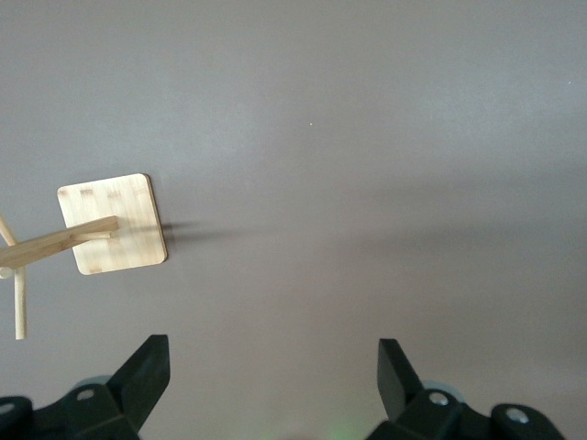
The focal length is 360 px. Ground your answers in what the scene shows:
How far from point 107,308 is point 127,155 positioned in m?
0.283

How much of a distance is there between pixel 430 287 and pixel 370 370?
7.65 inches

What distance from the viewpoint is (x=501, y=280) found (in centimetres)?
63.3

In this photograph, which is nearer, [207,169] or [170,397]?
[207,169]

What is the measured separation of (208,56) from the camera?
572mm

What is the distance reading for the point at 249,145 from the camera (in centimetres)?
59.7

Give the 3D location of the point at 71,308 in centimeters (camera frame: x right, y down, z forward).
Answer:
(-41.6, 15.6, 65.1)

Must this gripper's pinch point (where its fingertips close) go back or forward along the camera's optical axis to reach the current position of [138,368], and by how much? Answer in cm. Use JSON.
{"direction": "back", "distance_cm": 4.0}

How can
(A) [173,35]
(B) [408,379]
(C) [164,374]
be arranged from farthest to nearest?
(A) [173,35] > (C) [164,374] > (B) [408,379]

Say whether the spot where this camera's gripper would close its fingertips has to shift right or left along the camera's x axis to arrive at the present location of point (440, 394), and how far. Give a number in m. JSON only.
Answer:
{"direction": "right", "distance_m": 0.055}

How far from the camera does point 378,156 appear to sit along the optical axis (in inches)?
23.53

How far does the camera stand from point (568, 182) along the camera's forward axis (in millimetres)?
603

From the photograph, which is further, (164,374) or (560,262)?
(560,262)

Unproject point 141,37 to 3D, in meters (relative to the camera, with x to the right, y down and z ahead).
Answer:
(-0.250, -0.302, 0.569)

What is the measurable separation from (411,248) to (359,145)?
0.203m

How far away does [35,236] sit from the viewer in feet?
2.053

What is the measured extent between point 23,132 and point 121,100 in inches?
7.06

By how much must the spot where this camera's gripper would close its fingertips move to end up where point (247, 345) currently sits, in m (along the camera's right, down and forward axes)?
(-0.081, 0.163, 0.495)

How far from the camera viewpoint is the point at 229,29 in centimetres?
56.5

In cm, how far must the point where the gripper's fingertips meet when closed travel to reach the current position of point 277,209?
46.0

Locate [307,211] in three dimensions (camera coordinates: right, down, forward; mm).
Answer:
(20, -22, 615)

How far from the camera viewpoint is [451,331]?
650 mm

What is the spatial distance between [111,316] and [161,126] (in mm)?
359

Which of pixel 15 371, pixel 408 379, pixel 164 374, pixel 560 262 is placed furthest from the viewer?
pixel 15 371

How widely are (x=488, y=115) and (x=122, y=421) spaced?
2.148 ft

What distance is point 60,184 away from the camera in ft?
2.004
